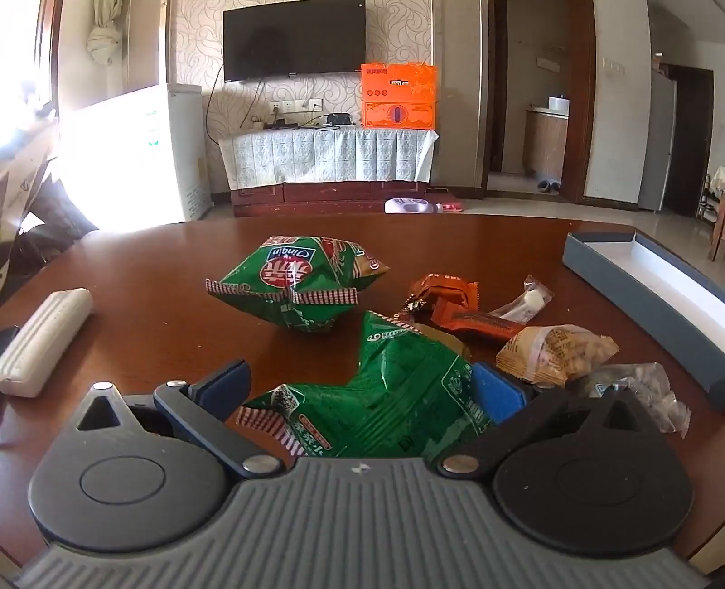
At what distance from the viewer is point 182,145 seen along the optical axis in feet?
5.13

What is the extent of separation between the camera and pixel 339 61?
1785 mm

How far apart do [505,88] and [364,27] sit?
2.06 meters

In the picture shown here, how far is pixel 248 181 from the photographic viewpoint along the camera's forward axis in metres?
1.82

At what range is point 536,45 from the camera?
270.2 centimetres

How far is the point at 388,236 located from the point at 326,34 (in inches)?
74.46

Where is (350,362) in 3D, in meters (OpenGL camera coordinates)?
(-0.011, -0.069, -0.280)

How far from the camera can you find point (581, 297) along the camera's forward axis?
0.36 meters

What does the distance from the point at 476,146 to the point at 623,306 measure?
2132 mm

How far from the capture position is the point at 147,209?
1.60 meters

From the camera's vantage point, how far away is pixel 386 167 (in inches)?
71.89

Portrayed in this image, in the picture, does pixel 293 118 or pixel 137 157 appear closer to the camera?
pixel 137 157

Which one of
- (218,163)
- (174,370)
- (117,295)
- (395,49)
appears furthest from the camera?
(218,163)

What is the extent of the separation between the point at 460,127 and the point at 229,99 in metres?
1.57

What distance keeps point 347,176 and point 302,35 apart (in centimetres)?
99.4

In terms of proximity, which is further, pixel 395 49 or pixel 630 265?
pixel 395 49

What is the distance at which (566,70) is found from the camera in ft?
9.26

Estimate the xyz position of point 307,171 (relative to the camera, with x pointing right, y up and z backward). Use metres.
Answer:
(-0.317, 0.619, -1.821)

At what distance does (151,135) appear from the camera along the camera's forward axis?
1.38 m

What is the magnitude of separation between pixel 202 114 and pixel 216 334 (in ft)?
7.14

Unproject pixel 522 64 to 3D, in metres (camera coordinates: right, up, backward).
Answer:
(1.738, 2.377, -2.837)

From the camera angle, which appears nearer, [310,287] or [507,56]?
[310,287]

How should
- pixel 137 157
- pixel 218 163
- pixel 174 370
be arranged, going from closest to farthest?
pixel 174 370, pixel 137 157, pixel 218 163
